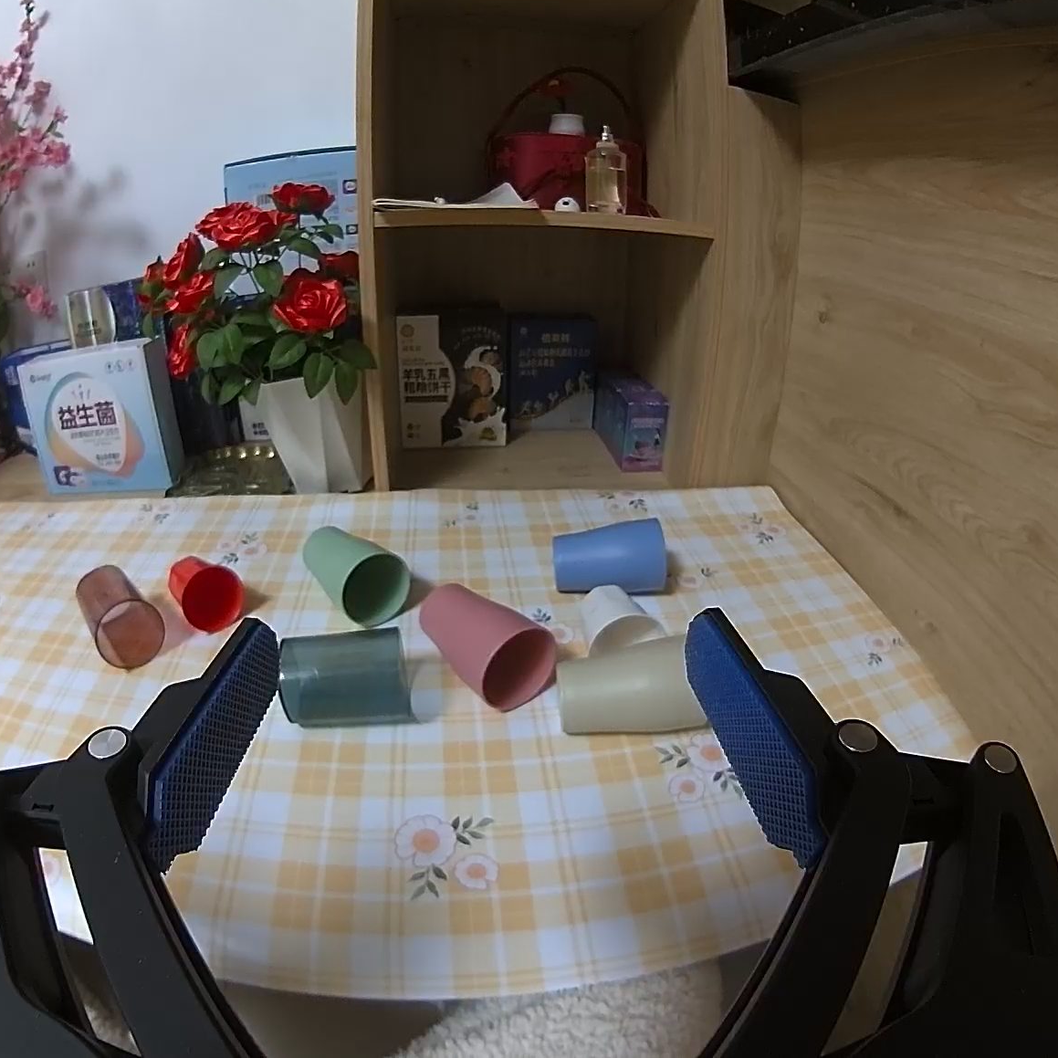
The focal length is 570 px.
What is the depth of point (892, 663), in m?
0.410
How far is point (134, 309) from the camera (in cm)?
78.7
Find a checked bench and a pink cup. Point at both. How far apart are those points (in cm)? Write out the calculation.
Checked bench: at (487, 829), depth ≈ 31.2 cm
Pink cup: at (487, 642), depth ≈ 38.8 cm
Gap across the image ≈ 10.9 cm
Depth gap = 38.8 - 31.2 = 7.6 cm
Straight-line distance = sqrt(gap across the image^2 + depth gap^2) = sqrt(10.9^2 + 7.6^2) = 13.3 cm
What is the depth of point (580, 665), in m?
0.380
